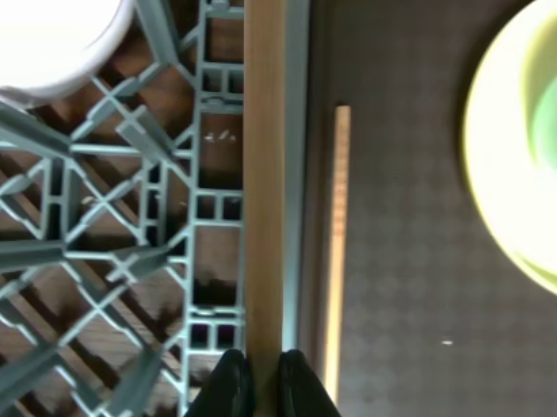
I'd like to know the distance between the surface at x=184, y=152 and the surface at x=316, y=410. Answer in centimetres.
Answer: 17.8 centimetres
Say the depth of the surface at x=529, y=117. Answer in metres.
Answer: 0.254 metres
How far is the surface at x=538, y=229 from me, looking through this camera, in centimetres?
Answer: 25.4 centimetres
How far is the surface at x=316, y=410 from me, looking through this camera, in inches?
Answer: 2.6 inches
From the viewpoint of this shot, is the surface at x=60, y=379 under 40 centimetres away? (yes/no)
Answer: yes
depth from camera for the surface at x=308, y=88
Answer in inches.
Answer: 9.7 inches
